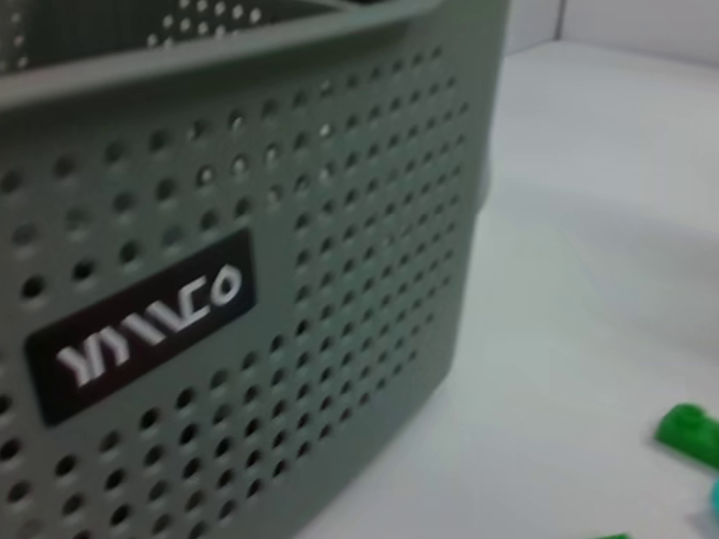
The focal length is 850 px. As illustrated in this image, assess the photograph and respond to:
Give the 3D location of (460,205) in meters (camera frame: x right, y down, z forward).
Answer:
(0.033, -0.021, 0.280)

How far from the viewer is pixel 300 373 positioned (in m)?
0.227

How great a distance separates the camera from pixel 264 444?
22.2cm

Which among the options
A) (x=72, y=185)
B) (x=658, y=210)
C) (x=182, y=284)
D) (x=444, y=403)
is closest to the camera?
(x=72, y=185)

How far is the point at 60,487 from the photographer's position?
0.169 metres

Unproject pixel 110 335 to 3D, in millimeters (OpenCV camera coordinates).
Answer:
(-49, 13, 167)

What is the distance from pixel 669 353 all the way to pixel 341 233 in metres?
0.208

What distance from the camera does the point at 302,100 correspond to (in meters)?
0.193

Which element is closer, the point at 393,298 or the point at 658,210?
the point at 393,298

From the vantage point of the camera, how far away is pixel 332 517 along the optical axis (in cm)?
27.2

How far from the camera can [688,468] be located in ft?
0.992

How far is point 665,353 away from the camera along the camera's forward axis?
1.213ft

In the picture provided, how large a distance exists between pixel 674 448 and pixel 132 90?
0.241 metres

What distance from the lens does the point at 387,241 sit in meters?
0.248

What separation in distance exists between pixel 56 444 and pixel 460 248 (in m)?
0.163

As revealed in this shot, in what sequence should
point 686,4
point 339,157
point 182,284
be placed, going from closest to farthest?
point 182,284 → point 339,157 → point 686,4

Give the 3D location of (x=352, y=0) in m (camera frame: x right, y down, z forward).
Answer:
(-0.003, -0.129, 0.414)

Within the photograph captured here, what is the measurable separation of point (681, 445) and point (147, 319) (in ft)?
0.703

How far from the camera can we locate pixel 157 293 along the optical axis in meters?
0.174

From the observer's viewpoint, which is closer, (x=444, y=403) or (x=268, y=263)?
(x=268, y=263)

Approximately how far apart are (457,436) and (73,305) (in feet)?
0.613

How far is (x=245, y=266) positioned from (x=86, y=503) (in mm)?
60

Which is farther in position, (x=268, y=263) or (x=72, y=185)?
(x=268, y=263)
